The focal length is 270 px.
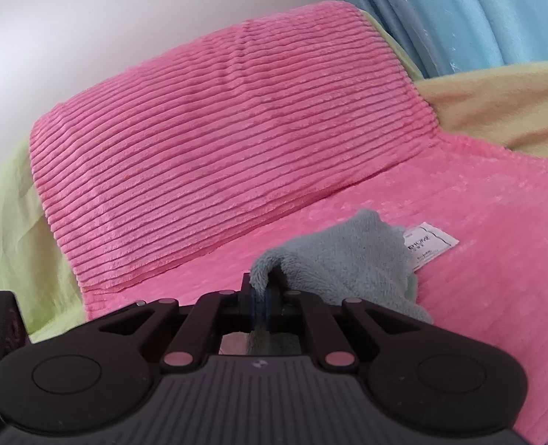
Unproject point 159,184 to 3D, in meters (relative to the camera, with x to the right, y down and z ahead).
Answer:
(-0.223, -0.073, 0.505)

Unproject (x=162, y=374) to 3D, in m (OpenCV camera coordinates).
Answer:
(-0.024, 0.034, 0.051)

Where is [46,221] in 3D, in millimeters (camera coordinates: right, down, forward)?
(-543, 4, 496)

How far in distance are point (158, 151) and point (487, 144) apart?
654mm

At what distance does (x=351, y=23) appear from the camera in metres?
0.56

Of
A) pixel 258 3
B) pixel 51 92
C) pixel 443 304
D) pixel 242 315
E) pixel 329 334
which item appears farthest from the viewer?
pixel 258 3

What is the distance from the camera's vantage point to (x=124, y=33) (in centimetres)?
63.2

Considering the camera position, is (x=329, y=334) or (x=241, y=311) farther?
(x=241, y=311)

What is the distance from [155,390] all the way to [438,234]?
310mm

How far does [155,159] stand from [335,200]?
0.35 m

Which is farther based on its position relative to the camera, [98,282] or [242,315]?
[98,282]

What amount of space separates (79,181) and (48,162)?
11.0 cm

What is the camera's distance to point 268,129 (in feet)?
1.74

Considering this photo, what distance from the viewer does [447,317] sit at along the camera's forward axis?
17.1 centimetres

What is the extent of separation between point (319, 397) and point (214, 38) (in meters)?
0.69

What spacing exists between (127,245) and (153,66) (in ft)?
1.30

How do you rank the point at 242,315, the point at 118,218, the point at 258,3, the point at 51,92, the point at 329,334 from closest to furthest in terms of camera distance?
the point at 329,334 → the point at 242,315 → the point at 118,218 → the point at 51,92 → the point at 258,3

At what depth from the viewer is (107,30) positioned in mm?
613

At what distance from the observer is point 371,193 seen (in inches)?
18.22

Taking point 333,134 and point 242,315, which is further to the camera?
point 333,134

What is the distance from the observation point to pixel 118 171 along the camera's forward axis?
1.601ft

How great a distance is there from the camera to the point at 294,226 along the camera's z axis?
47.1 cm

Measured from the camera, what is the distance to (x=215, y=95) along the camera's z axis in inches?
20.38
